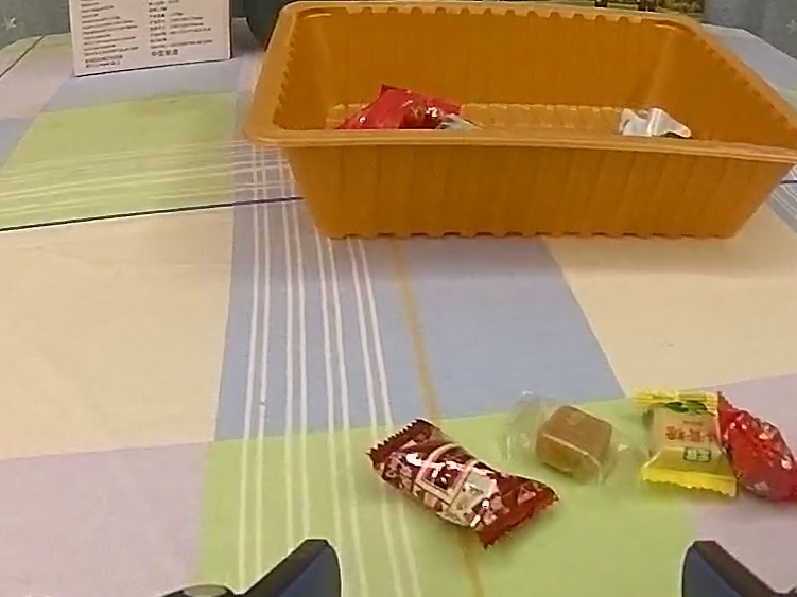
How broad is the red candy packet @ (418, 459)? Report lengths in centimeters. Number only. 2.0
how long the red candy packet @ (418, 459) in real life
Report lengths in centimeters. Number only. 5.1
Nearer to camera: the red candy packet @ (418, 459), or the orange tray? red candy packet
